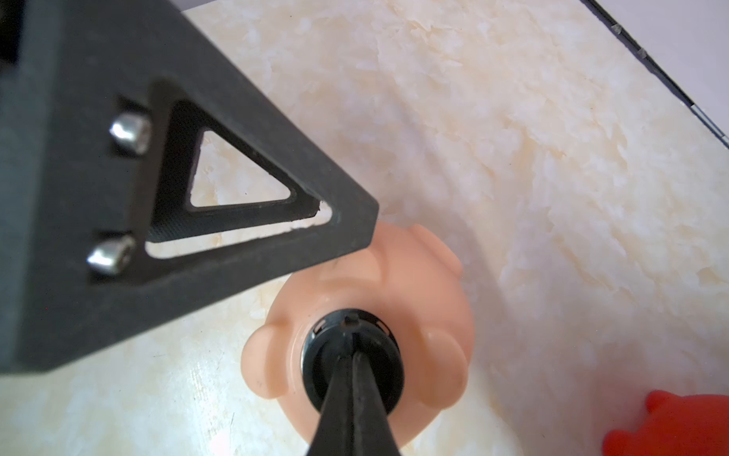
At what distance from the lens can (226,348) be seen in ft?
0.651

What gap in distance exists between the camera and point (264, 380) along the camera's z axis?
112mm

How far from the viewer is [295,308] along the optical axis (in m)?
0.121

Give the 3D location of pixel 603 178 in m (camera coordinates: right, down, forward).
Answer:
(0.227, -0.044, 0.261)

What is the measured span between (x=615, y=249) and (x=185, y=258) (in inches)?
12.56

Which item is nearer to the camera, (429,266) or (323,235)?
(323,235)

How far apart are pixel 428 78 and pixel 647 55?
282mm

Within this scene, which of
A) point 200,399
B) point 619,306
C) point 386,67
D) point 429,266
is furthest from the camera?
point 386,67

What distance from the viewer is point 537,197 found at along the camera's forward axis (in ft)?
0.822

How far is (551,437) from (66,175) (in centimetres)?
28.2

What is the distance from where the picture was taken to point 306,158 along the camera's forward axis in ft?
0.226

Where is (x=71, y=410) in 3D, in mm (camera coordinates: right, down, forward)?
(-206, 120, 180)

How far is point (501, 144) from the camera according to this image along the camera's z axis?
0.863ft

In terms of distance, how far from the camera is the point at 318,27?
0.945ft

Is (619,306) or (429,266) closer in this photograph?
(429,266)

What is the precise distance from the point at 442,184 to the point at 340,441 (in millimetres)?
217

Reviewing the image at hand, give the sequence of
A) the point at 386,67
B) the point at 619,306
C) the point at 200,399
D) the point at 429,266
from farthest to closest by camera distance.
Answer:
the point at 386,67, the point at 619,306, the point at 200,399, the point at 429,266

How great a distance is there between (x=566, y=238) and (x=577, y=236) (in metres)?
0.010

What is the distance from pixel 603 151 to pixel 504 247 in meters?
0.147

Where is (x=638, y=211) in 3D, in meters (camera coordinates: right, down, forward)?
(0.251, -0.015, 0.254)

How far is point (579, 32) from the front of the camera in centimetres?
31.2

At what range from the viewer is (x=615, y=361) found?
0.714 feet

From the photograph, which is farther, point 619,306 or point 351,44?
point 351,44
